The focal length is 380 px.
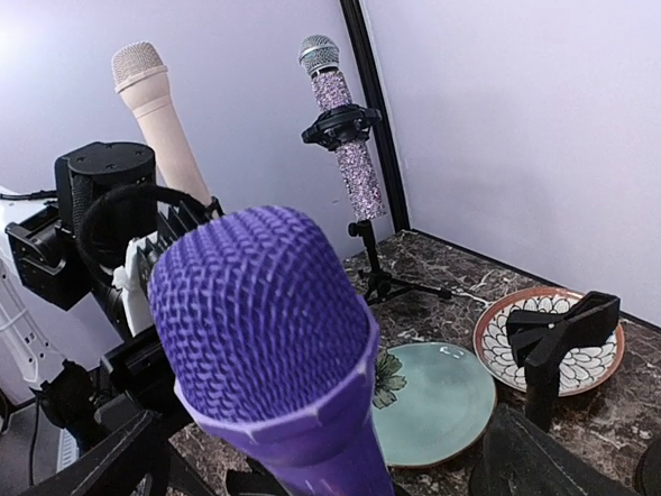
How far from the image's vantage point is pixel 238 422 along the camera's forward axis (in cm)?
7.1

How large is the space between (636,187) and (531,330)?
0.359 metres

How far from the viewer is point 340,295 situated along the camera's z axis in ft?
0.252

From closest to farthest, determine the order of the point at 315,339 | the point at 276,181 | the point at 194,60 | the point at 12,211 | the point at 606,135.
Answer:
1. the point at 315,339
2. the point at 12,211
3. the point at 606,135
4. the point at 194,60
5. the point at 276,181

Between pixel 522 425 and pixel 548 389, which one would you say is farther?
pixel 548 389

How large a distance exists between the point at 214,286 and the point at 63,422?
22.30 inches

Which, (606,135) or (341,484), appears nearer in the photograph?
(341,484)

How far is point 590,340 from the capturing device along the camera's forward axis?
203 mm

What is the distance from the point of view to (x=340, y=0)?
70.9 centimetres

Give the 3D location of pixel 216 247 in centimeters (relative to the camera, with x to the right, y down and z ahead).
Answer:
(-2.2, 0.0, 7.2)

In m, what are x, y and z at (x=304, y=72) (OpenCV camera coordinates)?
(-0.052, -0.356, 0.726)

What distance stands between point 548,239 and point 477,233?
16.7 cm

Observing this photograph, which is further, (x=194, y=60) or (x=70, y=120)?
(x=194, y=60)

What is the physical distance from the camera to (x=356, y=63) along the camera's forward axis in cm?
77.4

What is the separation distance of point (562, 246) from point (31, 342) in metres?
0.795

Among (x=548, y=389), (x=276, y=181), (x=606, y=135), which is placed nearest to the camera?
(x=548, y=389)

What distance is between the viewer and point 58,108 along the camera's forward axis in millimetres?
521

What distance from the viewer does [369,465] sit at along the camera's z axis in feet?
0.317

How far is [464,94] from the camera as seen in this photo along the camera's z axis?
0.602m

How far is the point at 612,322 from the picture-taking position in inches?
7.80

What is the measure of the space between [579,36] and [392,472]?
578mm

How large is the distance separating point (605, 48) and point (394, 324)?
508 millimetres

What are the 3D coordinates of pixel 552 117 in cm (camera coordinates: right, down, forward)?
(32.3, -18.8, 47.2)
